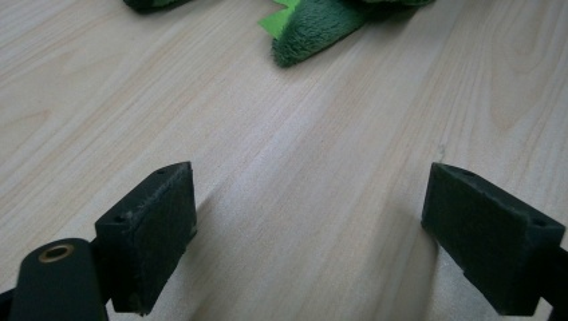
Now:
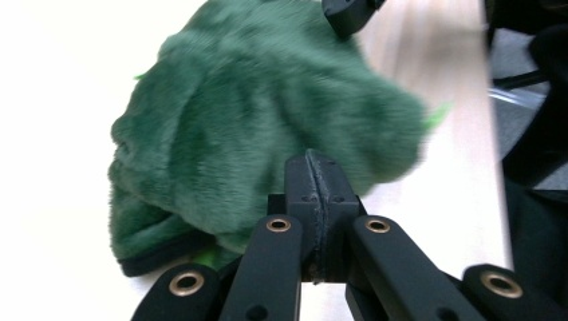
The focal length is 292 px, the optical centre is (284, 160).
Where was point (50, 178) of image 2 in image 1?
out of view
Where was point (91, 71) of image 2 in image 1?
out of view
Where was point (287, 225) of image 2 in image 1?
on the gripper
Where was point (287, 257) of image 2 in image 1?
on the gripper
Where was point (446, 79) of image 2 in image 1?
out of view
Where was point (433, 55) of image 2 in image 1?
out of view
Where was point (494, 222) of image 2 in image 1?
out of view
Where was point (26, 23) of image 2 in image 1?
out of view
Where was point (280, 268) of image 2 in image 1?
on the gripper
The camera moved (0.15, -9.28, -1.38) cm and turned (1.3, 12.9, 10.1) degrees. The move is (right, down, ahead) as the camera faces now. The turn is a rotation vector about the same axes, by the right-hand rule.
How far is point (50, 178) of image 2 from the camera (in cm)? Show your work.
Match in image 1: out of view, so can't triangulate
Estimated depth ≈ 16.2 cm
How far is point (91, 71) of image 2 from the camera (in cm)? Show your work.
Match in image 1: out of view, so can't triangulate
Estimated depth ≈ 20.4 cm
